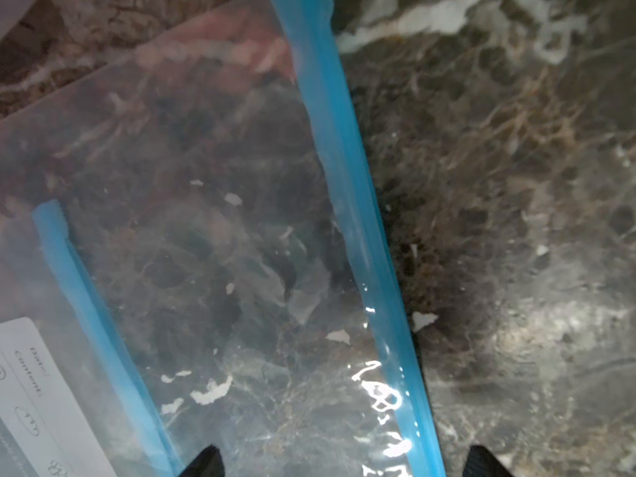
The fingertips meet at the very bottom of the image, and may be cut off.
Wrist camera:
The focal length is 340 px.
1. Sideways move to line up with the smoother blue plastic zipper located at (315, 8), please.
left: 7 millimeters
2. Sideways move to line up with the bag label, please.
left: 149 millimeters
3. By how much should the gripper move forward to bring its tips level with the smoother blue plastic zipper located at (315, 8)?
approximately 46 millimeters
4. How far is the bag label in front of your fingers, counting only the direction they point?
approximately 56 millimeters
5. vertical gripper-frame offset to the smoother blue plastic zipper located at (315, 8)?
up: 106 millimeters
